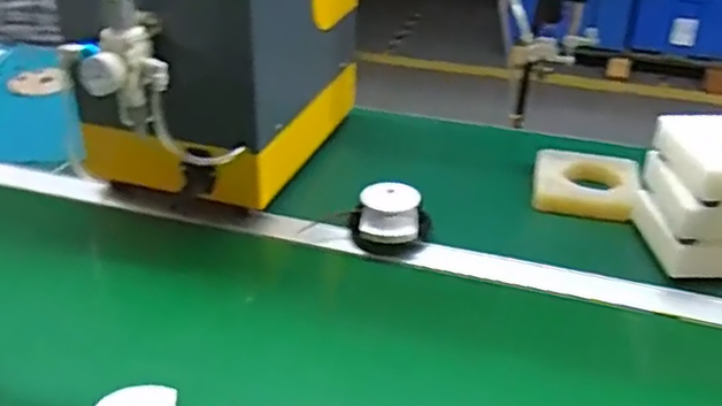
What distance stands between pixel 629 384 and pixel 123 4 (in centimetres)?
73.6

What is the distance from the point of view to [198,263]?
37.53 inches

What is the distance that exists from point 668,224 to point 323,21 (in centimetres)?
48.1

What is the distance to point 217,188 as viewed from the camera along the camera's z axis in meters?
0.862

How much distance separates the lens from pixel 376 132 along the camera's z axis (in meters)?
1.046

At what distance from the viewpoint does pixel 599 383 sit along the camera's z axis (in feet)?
3.021

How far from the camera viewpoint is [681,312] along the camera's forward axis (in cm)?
76.9

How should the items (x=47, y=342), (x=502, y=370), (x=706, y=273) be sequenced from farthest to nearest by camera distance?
(x=47, y=342) > (x=502, y=370) > (x=706, y=273)

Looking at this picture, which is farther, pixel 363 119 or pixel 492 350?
pixel 363 119

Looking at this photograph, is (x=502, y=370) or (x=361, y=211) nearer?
(x=361, y=211)

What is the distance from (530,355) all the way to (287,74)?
1.526 ft

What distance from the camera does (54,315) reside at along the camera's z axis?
41.10 inches

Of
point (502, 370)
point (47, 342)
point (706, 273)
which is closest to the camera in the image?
point (706, 273)

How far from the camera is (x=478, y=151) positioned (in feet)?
3.304

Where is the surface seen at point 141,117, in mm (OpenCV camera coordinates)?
(-243, -94, 812)

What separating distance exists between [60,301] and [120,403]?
0.493m

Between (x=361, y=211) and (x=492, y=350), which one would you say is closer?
(x=361, y=211)

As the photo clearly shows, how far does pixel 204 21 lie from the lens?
760 mm

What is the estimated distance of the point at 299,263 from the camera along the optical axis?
37.57 inches

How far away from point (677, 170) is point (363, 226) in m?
0.342

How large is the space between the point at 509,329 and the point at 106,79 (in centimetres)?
57.1

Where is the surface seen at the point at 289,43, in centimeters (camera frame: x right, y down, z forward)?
(-8.3, -18.5, 85.2)

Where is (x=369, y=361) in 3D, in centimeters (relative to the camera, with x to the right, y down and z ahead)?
(1.1, 20.8, 97.0)
